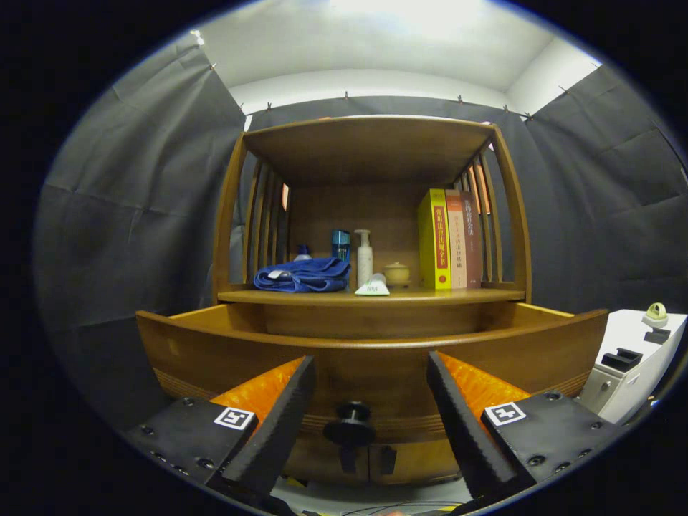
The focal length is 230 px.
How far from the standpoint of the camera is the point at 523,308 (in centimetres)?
26.8

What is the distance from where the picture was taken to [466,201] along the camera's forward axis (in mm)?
496

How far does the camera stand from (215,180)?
0.90 meters

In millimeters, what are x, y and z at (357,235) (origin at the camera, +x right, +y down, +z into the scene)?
(38, -76, 680)

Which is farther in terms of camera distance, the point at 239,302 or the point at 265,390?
the point at 239,302

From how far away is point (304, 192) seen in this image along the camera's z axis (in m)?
0.72

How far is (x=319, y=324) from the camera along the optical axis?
1.636ft

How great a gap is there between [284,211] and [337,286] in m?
0.35

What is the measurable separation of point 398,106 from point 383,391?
4.346ft

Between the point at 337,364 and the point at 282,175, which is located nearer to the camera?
the point at 337,364

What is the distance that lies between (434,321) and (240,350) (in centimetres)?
41.6

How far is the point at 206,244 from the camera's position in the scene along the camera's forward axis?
2.848 feet

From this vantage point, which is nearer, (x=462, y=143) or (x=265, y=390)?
(x=265, y=390)

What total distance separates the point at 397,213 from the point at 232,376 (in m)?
0.63

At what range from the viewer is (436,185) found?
0.65 meters

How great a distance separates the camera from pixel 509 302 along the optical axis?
31.8cm

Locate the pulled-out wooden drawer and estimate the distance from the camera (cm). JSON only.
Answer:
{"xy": [372, 358], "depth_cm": 16.5}

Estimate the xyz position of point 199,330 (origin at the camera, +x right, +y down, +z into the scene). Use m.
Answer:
(-0.145, 0.080, 0.183)
